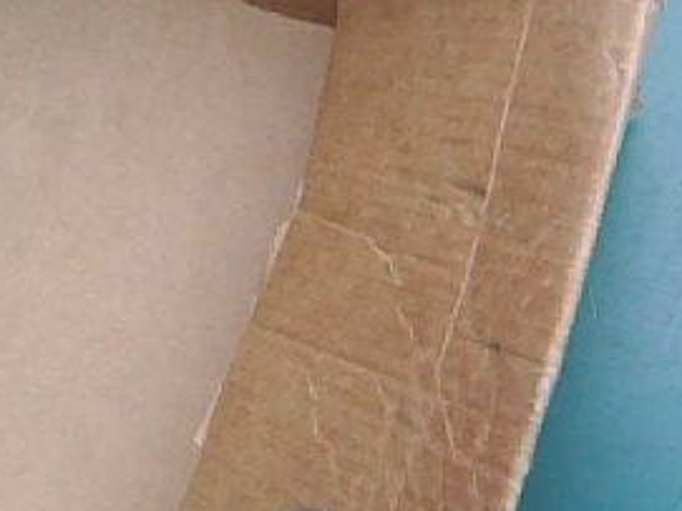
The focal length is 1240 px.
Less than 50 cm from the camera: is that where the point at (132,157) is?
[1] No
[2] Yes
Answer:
2
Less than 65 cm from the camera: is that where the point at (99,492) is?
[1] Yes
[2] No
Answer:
1
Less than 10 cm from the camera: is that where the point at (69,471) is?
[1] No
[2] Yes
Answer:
1
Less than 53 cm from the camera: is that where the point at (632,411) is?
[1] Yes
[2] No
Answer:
1
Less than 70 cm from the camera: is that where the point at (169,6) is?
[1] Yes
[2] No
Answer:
1
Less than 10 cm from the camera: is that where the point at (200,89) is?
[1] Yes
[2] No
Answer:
2
